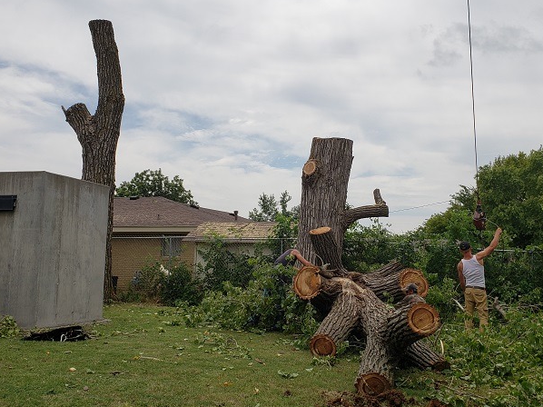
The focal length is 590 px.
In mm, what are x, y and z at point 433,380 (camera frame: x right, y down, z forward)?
(1702, 1854, 6162)

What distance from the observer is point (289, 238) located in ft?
48.5

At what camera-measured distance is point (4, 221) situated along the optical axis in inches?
394

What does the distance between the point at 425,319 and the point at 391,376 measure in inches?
27.0

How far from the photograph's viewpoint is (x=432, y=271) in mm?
13287

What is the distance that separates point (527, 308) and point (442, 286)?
174 centimetres

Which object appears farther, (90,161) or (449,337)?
(90,161)

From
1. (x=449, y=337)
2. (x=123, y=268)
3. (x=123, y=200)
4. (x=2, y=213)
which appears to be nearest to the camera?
(x=449, y=337)

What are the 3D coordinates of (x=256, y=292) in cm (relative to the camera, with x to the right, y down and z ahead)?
(-26, 159, 1053)

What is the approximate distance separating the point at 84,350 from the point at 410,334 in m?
4.23

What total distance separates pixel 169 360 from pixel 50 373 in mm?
1414

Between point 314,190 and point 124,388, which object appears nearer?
point 124,388

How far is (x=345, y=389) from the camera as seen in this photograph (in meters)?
6.02

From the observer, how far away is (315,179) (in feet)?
37.8

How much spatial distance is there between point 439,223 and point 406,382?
135 feet

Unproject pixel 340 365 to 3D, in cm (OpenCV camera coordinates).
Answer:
(85, 201, 734)

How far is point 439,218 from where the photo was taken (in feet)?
153

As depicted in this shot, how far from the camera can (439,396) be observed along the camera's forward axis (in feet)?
18.0

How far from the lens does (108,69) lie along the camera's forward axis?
14.9m

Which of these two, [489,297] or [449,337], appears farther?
[489,297]

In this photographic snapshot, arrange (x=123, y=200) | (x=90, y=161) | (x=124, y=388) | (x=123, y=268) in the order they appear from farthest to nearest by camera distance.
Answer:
(x=123, y=200)
(x=123, y=268)
(x=90, y=161)
(x=124, y=388)

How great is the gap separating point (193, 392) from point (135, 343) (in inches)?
124

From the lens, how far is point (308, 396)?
563cm
